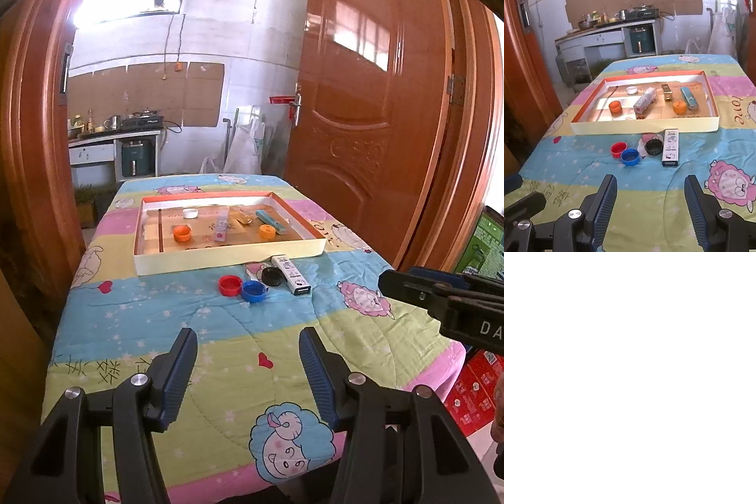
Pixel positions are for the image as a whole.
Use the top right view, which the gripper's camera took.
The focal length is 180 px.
Side to side, the width of the blue cap at (630, 156) is about 3.1 cm.
The camera sees the tabletop at (743, 166) at a depth of 25.1 cm.
